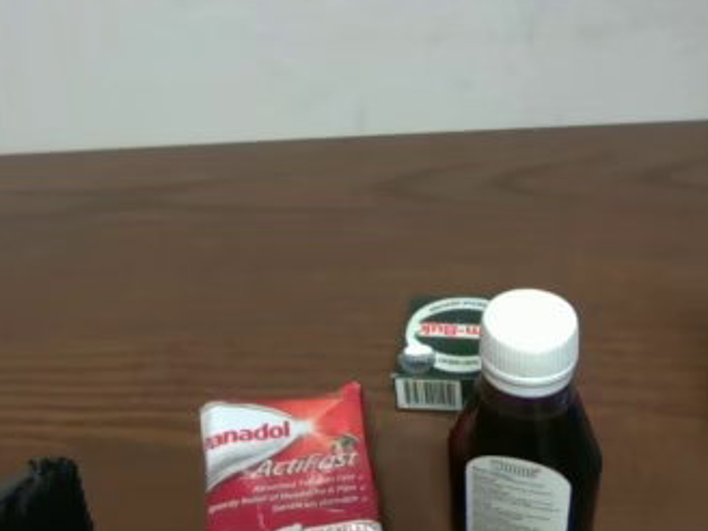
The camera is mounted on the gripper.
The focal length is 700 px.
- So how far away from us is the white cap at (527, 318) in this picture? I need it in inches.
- approximately 8.4 inches
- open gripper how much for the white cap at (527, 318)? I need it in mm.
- approximately 29 millimetres
